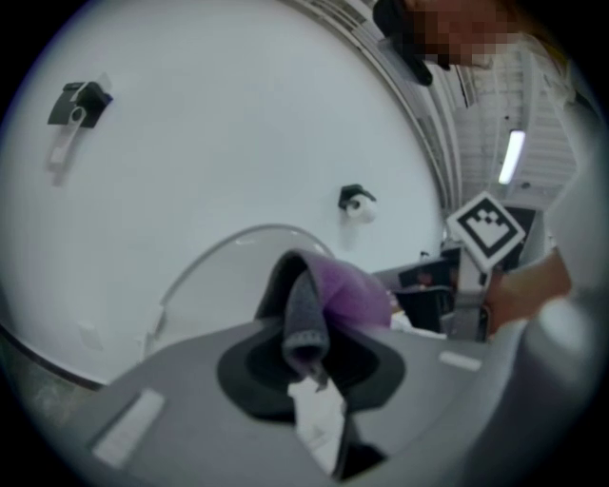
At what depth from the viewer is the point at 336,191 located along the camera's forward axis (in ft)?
1.98

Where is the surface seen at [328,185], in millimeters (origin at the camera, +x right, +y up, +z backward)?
(101, 248, -574)

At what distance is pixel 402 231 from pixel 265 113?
4.190ft

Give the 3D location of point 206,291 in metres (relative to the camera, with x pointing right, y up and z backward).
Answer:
(-0.285, -0.140, -0.358)

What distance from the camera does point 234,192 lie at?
37.9 centimetres

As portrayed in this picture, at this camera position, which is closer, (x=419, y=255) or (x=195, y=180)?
(x=195, y=180)

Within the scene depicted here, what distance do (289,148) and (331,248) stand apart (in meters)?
0.44

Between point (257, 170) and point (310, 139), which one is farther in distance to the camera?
point (310, 139)

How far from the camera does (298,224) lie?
0.52 m

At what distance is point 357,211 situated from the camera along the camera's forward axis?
1.846ft

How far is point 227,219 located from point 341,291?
15.20 inches

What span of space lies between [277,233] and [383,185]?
78.7 cm

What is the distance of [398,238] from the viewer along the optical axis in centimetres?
105.8

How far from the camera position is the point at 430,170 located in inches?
69.46

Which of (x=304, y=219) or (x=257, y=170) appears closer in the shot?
(x=257, y=170)

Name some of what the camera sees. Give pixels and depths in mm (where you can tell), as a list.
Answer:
- raised toilet lid [209,276]: 361 mm
- purple cloth [334,297]

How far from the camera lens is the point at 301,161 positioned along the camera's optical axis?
487 millimetres

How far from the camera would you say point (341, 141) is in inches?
23.09
